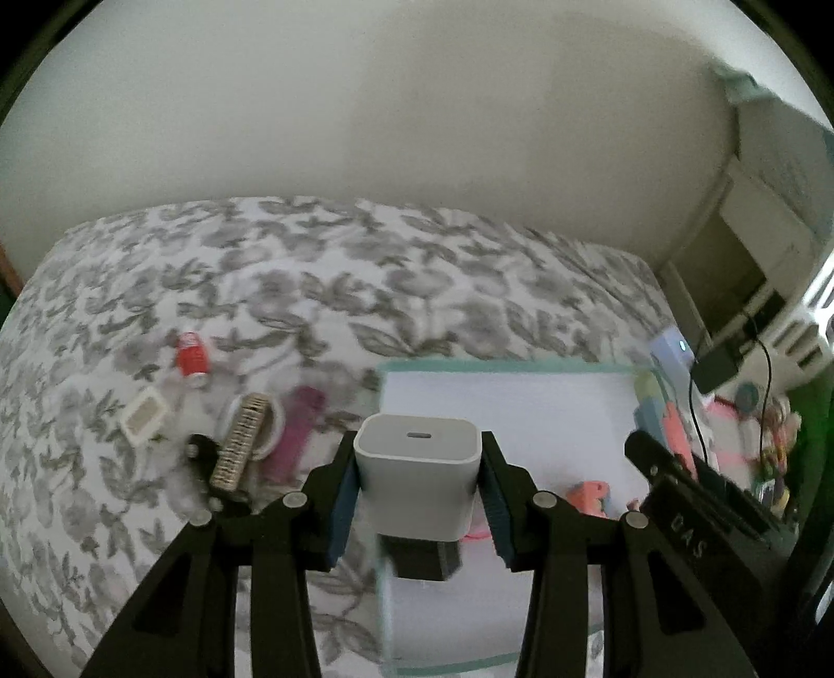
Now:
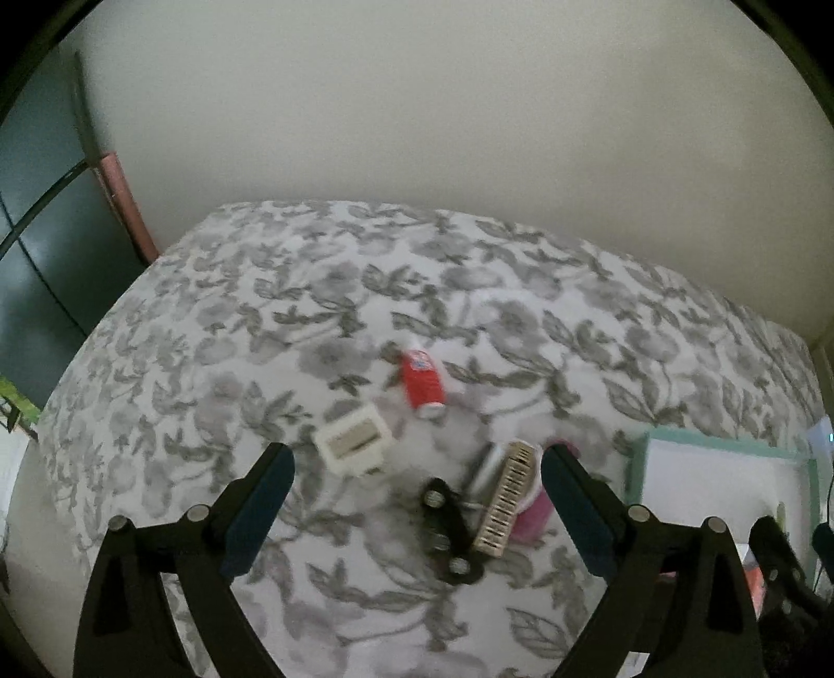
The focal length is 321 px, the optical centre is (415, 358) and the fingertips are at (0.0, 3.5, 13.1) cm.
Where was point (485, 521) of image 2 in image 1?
[219, 462]
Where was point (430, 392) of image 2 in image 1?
[194, 365]
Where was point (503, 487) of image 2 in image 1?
[235, 432]
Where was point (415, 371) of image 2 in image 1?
[184, 349]
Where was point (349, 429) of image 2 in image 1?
[138, 409]
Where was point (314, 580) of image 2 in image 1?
[145, 541]
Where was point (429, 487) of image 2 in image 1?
[189, 442]
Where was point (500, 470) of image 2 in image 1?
[235, 418]
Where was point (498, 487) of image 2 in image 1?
[231, 433]
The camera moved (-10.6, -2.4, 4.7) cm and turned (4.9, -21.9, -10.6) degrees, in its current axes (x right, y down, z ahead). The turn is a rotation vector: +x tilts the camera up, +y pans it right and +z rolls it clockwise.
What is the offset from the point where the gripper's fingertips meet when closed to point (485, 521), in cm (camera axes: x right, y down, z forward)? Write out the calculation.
In image 1: (219, 462)
Lens distortion: too large to triangulate
Estimated depth: about 15.8 cm
Right of the camera: about 3.9 cm
Down from the camera: about 9.0 cm
Offset = (right, down, depth) - fingertips = (3.9, 9.0, 15.8) - (0.0, 3.5, 13.1) = (3.9, 5.5, 2.7) cm
If I closed now, would that point be between the fingertips? no
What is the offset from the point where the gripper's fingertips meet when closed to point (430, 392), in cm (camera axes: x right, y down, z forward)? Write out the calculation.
In image 1: (194, 365)
Lens distortion: too large to triangulate
Estimated depth: about 24.2 cm
Right of the camera = (x - centre x) * depth / focal length = (430 - 415) * 24.2 / 321 = 1.1 cm
Down from the camera = (y - centre y) * depth / focal length = (392 - 358) * 24.2 / 321 = 2.6 cm
Offset = (right, down, depth) - fingertips = (1.1, 2.6, 24.2) - (0.0, 3.5, 13.1) = (1.1, -0.9, 11.1) cm
If I closed now, would that point be between the fingertips? no
